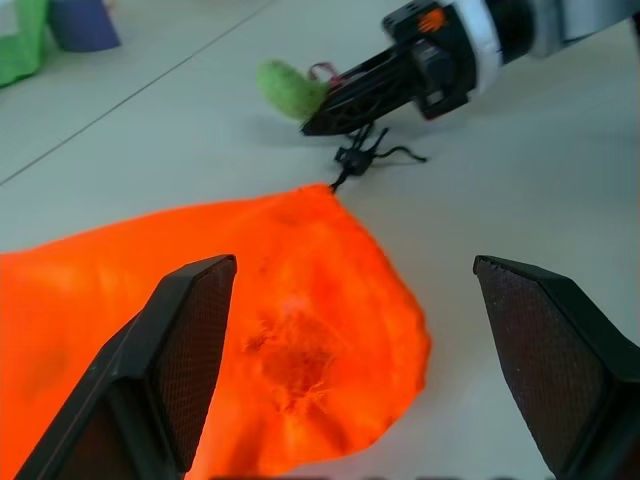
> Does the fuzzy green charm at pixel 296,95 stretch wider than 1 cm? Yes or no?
yes
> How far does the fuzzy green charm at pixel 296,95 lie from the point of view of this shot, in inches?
The camera is 9.1 in from the fuzzy green charm at pixel 296,95.
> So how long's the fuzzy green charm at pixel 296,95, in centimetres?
It measures roughly 4.0 cm.
